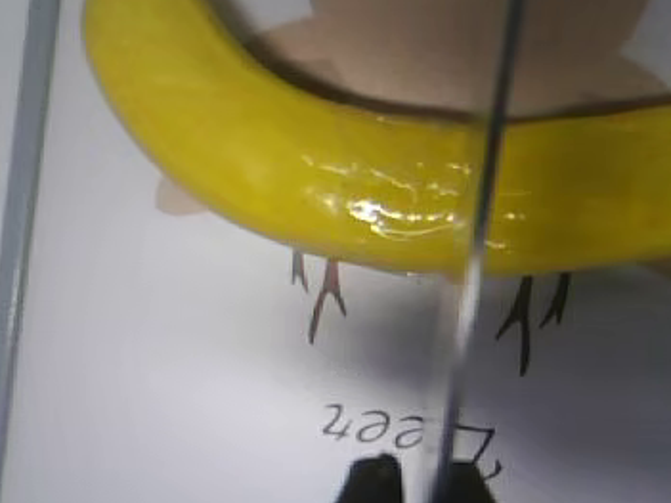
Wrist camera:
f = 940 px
Prompt: Which is nearest the camera out of the spot at (x=618, y=257) and the spot at (x=108, y=276)?
Response: The spot at (x=618, y=257)

Prompt: Looking at this photo, what's the depth of the spot at (x=102, y=490)?
Response: 24.5 centimeters

Prompt: From where this photo was taken, how far away is the spot at (x=587, y=295)?
Response: 22.4 centimeters

Prompt: the camera and the spot at (x=155, y=207) more than 60 centimeters apart?
Response: Nope

